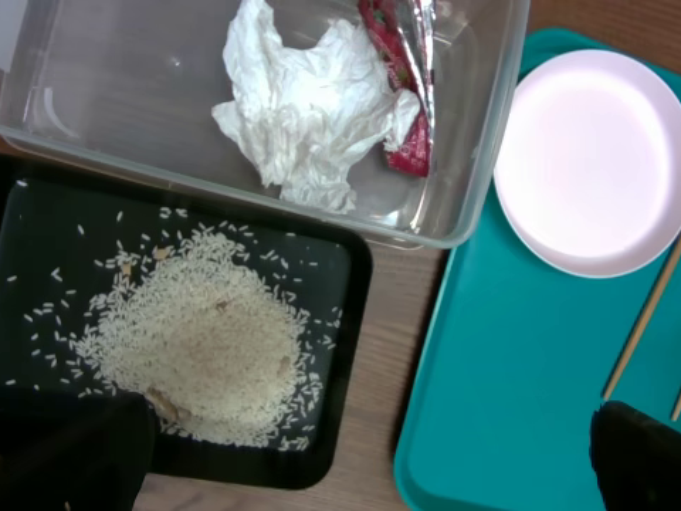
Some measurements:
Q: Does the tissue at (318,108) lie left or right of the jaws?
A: left
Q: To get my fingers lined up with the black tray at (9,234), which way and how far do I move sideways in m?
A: 0.256m left
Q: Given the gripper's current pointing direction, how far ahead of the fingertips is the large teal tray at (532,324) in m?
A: around 0.255m
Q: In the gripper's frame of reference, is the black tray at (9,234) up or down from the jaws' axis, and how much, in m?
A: 0.055m down
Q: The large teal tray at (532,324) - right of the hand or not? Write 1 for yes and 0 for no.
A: 1
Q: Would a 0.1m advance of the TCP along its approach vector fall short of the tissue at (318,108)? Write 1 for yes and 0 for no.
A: 1
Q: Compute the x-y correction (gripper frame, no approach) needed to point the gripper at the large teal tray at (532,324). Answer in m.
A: 0.135m right, 0.151m down
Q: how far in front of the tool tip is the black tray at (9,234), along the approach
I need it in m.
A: around 0.223m
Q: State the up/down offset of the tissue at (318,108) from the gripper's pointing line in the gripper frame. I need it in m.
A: 0.023m up
